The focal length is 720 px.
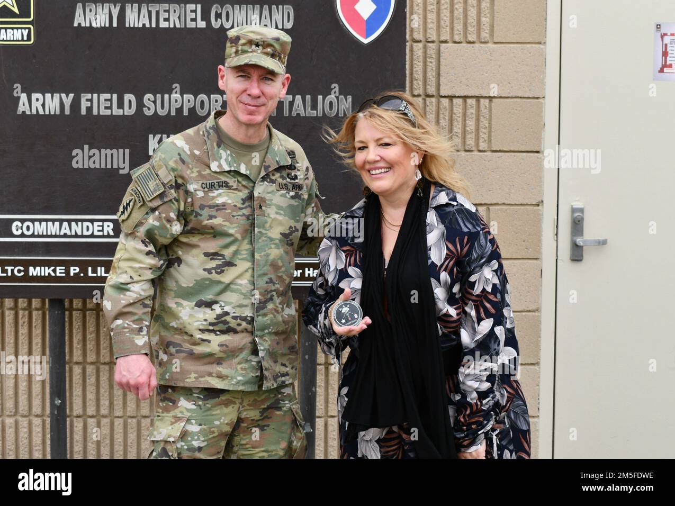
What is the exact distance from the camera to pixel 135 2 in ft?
10.3

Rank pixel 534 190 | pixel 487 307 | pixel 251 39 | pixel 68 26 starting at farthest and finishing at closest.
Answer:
pixel 534 190 → pixel 68 26 → pixel 251 39 → pixel 487 307

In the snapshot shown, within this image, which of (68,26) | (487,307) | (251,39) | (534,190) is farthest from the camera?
(534,190)

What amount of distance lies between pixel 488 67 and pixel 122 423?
2645 millimetres

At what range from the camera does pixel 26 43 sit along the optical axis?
3.13 meters

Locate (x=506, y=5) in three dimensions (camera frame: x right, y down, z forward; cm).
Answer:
(86, -126, 364)

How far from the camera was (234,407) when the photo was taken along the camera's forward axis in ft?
8.54

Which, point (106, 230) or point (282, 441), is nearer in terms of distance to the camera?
point (282, 441)

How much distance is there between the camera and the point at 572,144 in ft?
12.3

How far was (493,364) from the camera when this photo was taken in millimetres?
2187

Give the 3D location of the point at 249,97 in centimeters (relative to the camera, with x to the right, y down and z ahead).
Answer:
(-31, -56, 256)

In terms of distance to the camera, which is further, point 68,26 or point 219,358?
point 68,26

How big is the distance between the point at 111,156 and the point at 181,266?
2.87ft

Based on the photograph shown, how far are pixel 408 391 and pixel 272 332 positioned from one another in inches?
25.7

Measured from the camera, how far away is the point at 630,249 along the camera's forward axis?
379 cm

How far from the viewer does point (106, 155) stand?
3.18 m

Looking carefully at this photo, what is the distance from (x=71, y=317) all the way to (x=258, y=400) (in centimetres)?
150

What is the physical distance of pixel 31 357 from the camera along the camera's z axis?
12.1 feet

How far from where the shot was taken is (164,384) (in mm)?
2612

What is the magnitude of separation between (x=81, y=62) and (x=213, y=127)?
0.93m

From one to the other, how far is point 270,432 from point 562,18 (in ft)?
8.41

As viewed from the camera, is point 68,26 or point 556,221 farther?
point 556,221

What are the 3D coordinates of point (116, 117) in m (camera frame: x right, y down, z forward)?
(-0.98, -0.60, 3.17)
